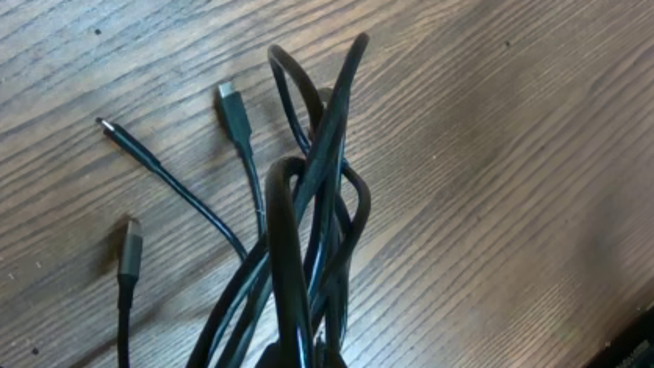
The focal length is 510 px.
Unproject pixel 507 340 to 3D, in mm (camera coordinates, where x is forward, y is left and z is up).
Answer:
(373, -131, -114)

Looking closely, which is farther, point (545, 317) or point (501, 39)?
point (545, 317)

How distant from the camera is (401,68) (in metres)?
0.306

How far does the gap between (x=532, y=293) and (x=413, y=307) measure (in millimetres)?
102

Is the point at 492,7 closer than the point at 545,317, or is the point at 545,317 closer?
the point at 492,7

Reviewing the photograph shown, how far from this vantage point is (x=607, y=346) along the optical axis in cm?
41.7

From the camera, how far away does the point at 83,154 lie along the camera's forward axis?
24.3cm

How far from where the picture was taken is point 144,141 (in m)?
0.254

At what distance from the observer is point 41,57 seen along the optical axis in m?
0.231

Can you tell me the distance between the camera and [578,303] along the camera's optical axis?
1.300 ft

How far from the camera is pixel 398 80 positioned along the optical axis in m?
0.307

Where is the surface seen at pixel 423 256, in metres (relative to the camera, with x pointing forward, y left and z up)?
(0.332, -0.062, -0.047)

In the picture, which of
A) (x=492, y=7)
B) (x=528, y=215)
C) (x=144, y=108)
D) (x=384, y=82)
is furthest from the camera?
(x=528, y=215)

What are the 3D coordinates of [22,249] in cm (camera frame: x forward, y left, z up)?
(23.8, 14.6, -3.2)

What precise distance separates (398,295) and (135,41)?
215 mm

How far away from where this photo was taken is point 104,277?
0.255m

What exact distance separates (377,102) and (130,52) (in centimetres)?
13.9

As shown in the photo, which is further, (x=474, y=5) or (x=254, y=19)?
(x=474, y=5)

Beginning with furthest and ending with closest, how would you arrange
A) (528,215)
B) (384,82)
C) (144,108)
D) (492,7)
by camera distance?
1. (528,215)
2. (492,7)
3. (384,82)
4. (144,108)

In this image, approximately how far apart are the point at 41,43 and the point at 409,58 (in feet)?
0.647

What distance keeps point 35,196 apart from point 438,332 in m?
0.259

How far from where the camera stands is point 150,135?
25.5 centimetres

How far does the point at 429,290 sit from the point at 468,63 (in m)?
0.149
